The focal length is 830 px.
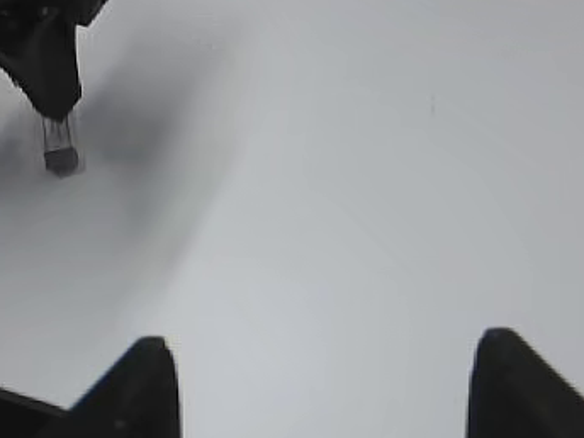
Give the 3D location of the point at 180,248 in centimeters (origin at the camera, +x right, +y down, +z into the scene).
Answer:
(-5.3, 1.4, 40.0)

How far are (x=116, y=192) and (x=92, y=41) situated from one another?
111 mm

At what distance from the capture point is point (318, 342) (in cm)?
36.7

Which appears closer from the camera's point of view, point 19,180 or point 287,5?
point 19,180

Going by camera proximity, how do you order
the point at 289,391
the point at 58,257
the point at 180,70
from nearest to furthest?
the point at 289,391 → the point at 58,257 → the point at 180,70

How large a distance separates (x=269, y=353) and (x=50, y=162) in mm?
153

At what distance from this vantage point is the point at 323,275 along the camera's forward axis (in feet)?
1.265

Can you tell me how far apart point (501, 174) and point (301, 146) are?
0.337ft

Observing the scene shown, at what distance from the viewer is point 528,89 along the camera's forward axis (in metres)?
0.442

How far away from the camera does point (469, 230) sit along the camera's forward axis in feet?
1.292

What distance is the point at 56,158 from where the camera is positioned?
42.5 cm

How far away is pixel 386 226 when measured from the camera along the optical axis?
0.399 meters

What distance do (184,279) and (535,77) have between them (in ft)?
0.713

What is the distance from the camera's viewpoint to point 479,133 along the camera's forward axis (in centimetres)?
42.7

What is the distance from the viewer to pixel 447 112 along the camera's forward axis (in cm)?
43.6

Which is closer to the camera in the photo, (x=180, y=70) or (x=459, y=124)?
(x=459, y=124)

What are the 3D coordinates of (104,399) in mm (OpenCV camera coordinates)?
(-22, 21, 98)

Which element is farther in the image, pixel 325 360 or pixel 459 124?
pixel 459 124

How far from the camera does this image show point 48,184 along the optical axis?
428 millimetres

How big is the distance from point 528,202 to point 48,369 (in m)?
0.235

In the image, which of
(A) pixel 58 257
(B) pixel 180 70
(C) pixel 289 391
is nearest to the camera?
(C) pixel 289 391

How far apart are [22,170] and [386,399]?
0.723 ft

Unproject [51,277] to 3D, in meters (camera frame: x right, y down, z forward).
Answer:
(-0.112, 0.027, 0.396)
